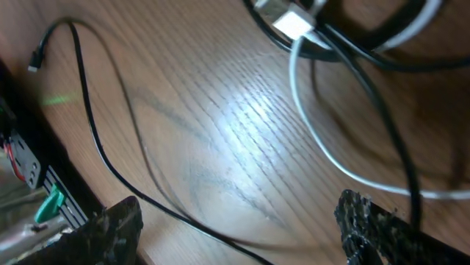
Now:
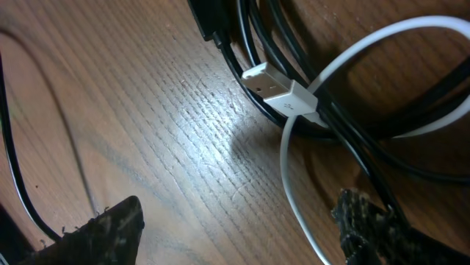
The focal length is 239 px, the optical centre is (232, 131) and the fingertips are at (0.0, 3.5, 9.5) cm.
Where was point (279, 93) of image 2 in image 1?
[282, 14]
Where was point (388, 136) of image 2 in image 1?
[380, 43]
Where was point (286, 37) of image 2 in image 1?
out of view
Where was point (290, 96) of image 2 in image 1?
[289, 14]
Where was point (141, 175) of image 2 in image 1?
[184, 120]
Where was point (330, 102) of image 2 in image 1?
[325, 23]
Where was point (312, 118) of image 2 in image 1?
[314, 39]
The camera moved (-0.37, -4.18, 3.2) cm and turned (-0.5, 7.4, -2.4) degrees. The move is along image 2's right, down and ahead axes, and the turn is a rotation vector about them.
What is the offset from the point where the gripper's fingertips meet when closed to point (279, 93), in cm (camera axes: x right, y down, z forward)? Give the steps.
Match in image 1: (282, 14)
Lens distortion: small
Without the rotation = (282, 14) rotated by (0.5, -7.4, 2.4) degrees = (255, 15)
Disparity in y = 15 - 93 = -78 px
Pixels from centre = 15 - 131 = -116 px
Depth = (focal length · move down - pixels from centre · move ahead) / disparity = (239 · (-4.18) - (-116) · 3.2) / (-78) = (-999.02 - (-371.2)) / (-78) = -627.82 / (-78) = 8.0 cm
Right of the camera = (x - centre x) · depth / focal length = (279 - 232) · 8.0 / 239 = 1.6 cm
Down from the camera = (y - centre y) · depth / focal length = (93 - 131) · 8.0 / 239 = -1.3 cm
Offset = (right, down, depth) - fingertips = (1.6, -1.3, 8.0) - (0.0, 3.5, 9.5) = (1.6, -4.8, -1.5) cm
Would the fingertips close on that exact spot? no
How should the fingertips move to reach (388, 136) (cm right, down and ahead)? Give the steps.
Match in image 1: (380, 43)
Lens distortion: small
Without the rotation = (380, 43) rotated by (0.5, -7.4, 2.4) degrees = (344, 52)
Disparity in y = 52 - 136 = -84 px
Pixels from centre = 52 - 131 = -79 px
Depth = (focal length · move down - pixels from centre · move ahead) / disparity = (239 · (-4.18) - (-79) · 3.2) / (-84) = (-999.02 - (-252.8)) / (-84) = -746.22 / (-84) = 8.9 cm
Right of the camera = (x - centre x) · depth / focal length = (388 - 232) · 8.9 / 239 = 5.8 cm
Down from the camera = (y - centre y) · depth / focal length = (136 - 131) · 8.9 / 239 = 0.2 cm
Offset = (right, down, depth) - fingertips = (5.8, 0.2, 8.9) - (0.0, 3.5, 9.5) = (5.8, -3.3, -0.6) cm
Would the fingertips close on that exact spot? no
